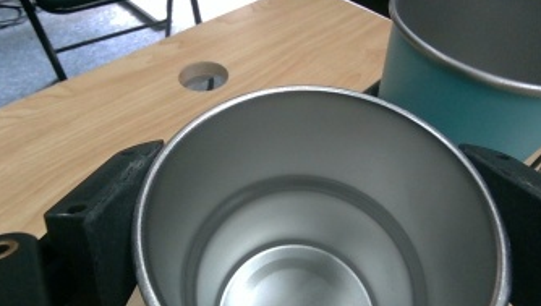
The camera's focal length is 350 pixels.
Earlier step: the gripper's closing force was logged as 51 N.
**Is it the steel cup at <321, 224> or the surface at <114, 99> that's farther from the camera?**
The surface at <114, 99>

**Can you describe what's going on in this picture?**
A shiny metal cup is seen from above, sitting between two black gripper fingers. A teal metal container stands close by at the upper right, and both are over a light wood-grain table with a round hole in it. Dark chair legs and a grey floor show beyond the table.

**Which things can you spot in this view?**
Two metal cups, black gripper fingers, a wooden table, chair legs, floor

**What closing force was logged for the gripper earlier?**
The logged closing force was 51 N.

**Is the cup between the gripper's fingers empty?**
Yes, nothing can be seen inside it.

